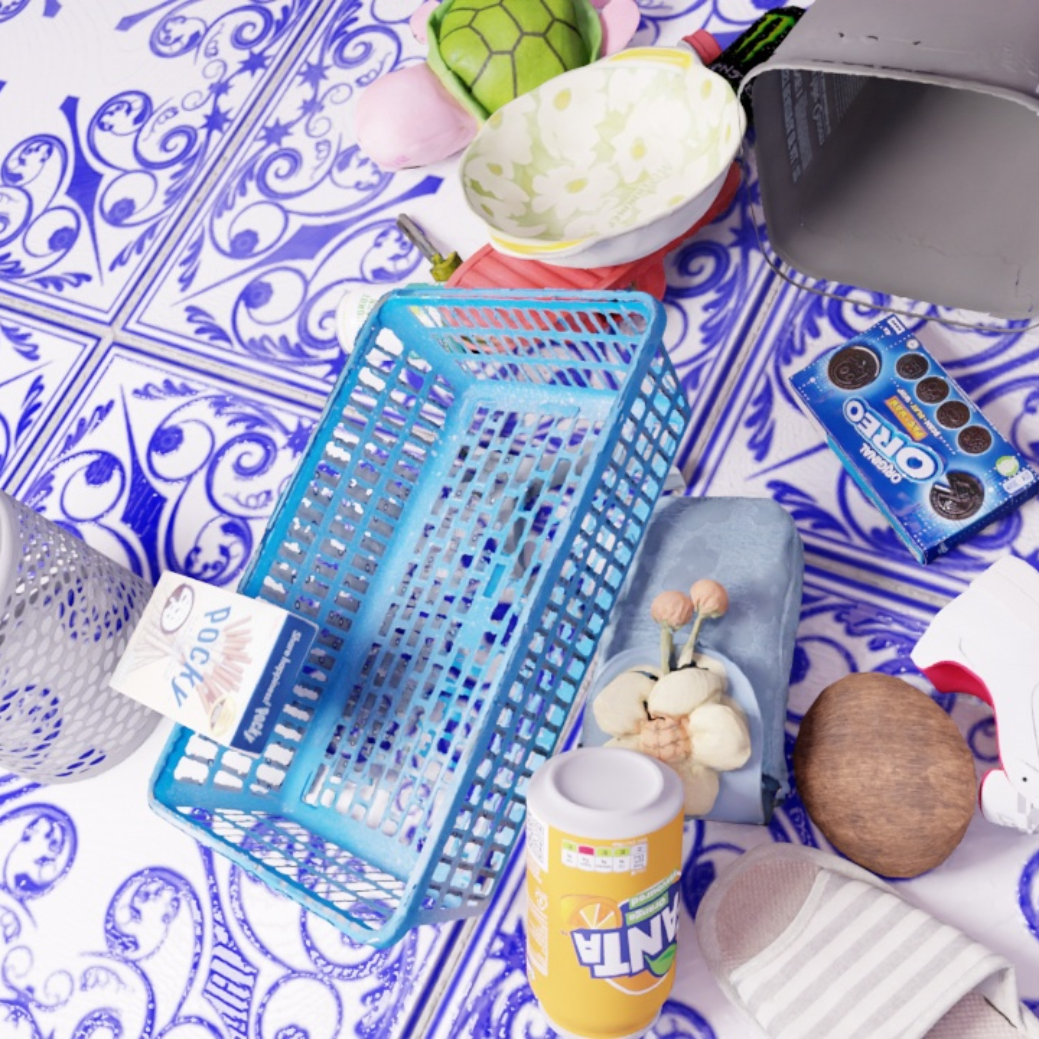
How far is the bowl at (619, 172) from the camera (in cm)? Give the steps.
Edge pixels: (461, 159), (736, 157)
Actual span across the view ≈ 18.1 cm
Span in pixels = √((736 − 461)² + (159 − 157)²) = 275 px
Focal length ≈ 1320 px
Depth = focal length × actual span ÷ span in pixels = 1320 × 18.1 ÷ 275 = 86.9 cm
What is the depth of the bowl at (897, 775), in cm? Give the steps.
Edge pixels: (887, 674), (887, 879)
Actual span across the view ≈ 11.0 cm
Span in pixels = 879 − 674 = 205 px
Depth = focal length × actual span ÷ span in pixels = 1320 × 11.0 ÷ 205 = 70.8 cm
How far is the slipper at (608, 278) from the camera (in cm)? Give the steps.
Edge pixels: (445, 285), (737, 189)
Actual span across the view ≈ 21.4 cm
Span in pixels = √((737 − 445)² + (285 − 189)²) = 307 px
Depth = focal length × actual span ÷ span in pixels = 1320 × 21.4 ÷ 307 = 92.0 cm
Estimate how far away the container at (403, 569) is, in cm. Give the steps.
Edge pixels: (622, 290), (327, 922)
Actual span across the view ≈ 40.7 cm
Span in pixels = √((622 − 327)² + (922 − 290)²) = 697 px
Depth = focal length × actual span ÷ span in pixels = 1320 × 40.7 ÷ 697 = 77.1 cm
